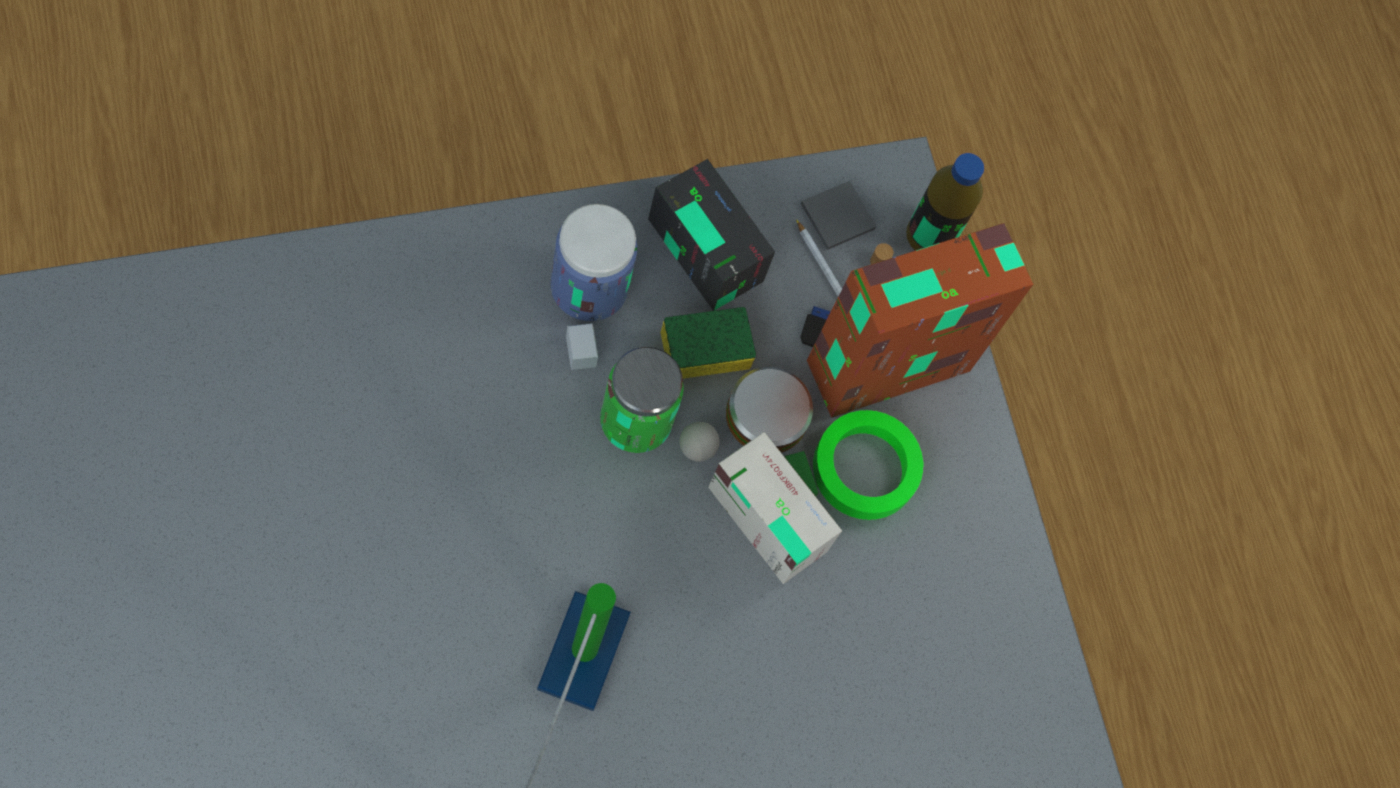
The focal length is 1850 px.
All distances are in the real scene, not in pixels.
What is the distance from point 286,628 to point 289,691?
6.0cm

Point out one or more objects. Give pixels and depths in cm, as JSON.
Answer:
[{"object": "jar", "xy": [641, 399], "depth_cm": 175.1}, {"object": "block", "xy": [581, 346], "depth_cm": 185.6}]

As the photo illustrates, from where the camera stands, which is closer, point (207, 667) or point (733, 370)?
point (207, 667)

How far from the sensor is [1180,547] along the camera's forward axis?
2.665 m

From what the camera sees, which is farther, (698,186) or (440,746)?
(698,186)

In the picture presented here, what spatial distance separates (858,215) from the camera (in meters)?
1.975

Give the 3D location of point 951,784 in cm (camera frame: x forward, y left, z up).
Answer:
(177.8, -24.2, -37.5)

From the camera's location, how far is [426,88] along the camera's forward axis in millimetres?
2769

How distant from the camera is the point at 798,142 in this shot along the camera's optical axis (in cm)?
281.9

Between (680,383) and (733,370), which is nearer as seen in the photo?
(680,383)

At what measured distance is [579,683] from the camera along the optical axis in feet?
5.743

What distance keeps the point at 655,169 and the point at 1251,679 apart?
1.134 m

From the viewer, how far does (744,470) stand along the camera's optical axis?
1.782 metres

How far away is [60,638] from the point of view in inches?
67.61

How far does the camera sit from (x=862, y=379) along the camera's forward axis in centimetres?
180.6

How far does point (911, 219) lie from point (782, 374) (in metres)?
0.238

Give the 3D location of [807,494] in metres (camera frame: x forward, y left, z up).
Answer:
(1.781, -0.104, -0.097)

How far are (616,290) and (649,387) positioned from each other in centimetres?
13.2
